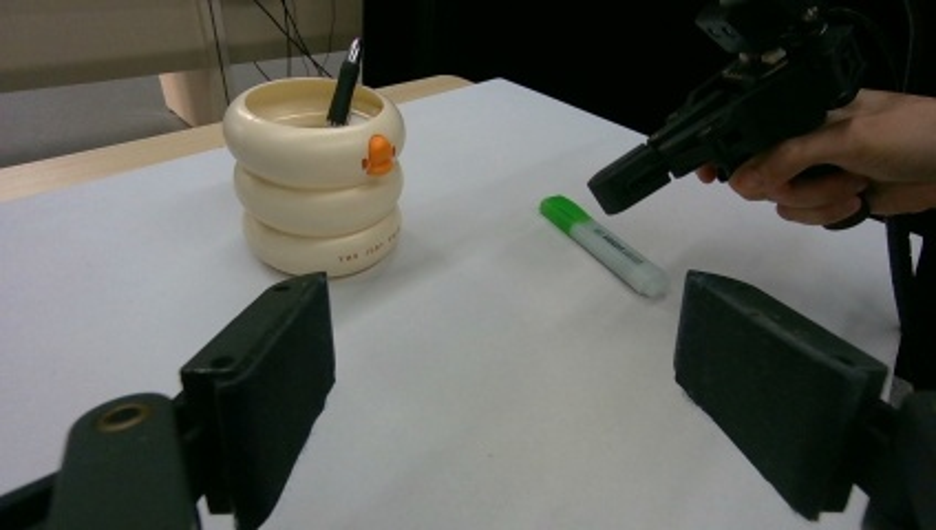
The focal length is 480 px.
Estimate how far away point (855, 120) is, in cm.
24.0
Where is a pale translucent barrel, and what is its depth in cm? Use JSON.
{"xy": [603, 244], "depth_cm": 35.2}
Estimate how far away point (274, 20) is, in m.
1.572
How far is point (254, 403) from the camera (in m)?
0.067
